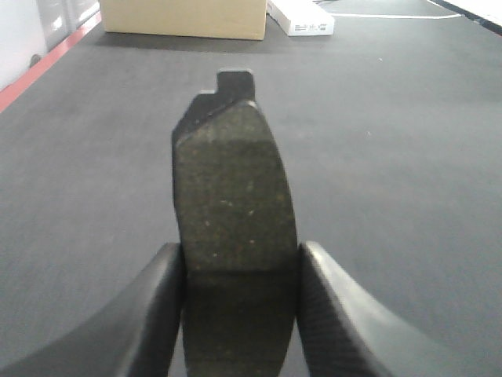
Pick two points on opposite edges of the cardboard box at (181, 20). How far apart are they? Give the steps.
Actual span ≈ 44.1 cm
Endpoints: (103, 20), (265, 20)
Span in the image = 265 − 103 = 162 px
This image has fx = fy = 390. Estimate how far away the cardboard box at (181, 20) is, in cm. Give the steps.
Depth = focal length × actual span / span in the image = 390 × 44.1 / 162 = 106.2 cm
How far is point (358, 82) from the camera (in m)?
0.852
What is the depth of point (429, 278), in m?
0.406
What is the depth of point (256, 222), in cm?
11.6
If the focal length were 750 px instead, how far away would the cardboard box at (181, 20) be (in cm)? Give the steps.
Depth = focal length × actual span / span in the image = 750 × 44.1 / 162 = 204.2 cm
